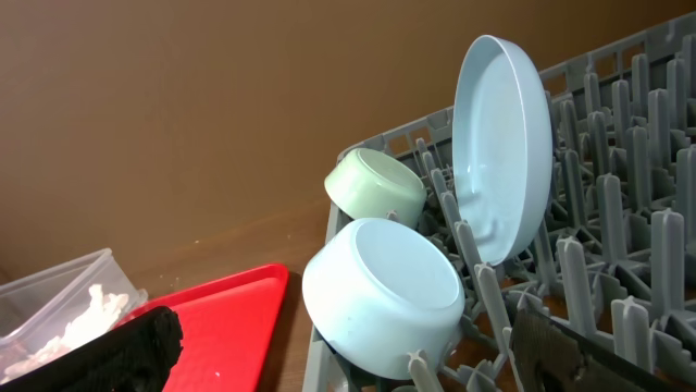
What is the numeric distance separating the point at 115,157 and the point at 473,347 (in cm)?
69.0

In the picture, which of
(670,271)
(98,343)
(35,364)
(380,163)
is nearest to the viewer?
(98,343)

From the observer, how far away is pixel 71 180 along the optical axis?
0.70 meters

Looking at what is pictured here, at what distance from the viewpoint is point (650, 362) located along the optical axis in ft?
0.58

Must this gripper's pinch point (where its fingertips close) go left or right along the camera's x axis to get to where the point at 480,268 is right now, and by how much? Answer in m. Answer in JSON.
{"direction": "right", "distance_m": 0.086}

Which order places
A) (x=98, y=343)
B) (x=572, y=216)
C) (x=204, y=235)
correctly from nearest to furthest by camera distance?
(x=98, y=343) → (x=572, y=216) → (x=204, y=235)

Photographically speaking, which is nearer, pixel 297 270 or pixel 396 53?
pixel 297 270

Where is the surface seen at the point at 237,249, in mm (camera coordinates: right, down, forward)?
(-187, 96, 618)

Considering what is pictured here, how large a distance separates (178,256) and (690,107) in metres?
0.80

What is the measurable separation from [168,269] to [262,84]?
392 millimetres

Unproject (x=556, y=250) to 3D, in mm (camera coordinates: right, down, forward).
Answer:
(189, 50, 312)

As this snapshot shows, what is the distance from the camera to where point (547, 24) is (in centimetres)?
49.2

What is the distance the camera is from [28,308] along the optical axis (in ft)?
2.11

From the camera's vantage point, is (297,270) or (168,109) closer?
(297,270)

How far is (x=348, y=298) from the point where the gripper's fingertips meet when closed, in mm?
125

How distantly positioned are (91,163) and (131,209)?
112mm

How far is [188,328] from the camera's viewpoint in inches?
18.24

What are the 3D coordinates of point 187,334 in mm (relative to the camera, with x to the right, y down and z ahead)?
(-202, 180, 452)

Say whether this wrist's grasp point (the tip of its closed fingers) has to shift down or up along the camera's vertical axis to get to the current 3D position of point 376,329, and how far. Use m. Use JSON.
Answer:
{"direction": "down", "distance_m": 0.045}

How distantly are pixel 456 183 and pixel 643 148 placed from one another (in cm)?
16.1

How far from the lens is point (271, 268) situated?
0.48 metres

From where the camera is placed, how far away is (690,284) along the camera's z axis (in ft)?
0.82

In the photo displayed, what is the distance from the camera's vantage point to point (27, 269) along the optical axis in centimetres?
83.5

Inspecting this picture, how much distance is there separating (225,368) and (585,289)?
1.109 ft

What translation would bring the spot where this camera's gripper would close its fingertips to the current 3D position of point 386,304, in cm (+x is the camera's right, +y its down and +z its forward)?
(2.5, 3.0, 11.4)

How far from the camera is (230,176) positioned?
66.0 centimetres

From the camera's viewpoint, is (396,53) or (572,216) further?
(396,53)
